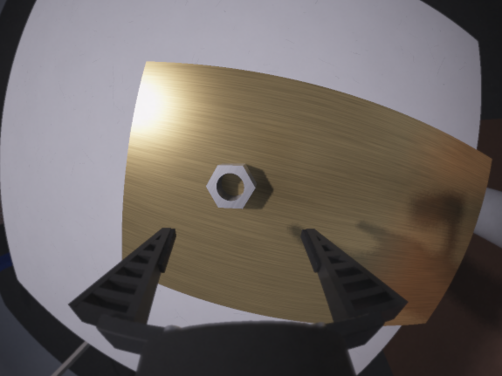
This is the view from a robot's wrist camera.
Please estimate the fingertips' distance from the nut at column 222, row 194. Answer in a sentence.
Right now, the nut at column 222, row 194 is 2.7 inches from the gripper tips.
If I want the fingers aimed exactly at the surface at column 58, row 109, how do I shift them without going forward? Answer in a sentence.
Depth aside, aligning with the surface at column 58, row 109 needs a move of 8.7 inches left and 2.4 inches up.
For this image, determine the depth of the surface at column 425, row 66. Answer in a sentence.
The distance between the lens and the surface at column 425, row 66 is 5.3 inches.
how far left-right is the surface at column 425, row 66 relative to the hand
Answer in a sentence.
The side-to-side move that centers the gripper on the surface at column 425, row 66 is 7.0 inches right.
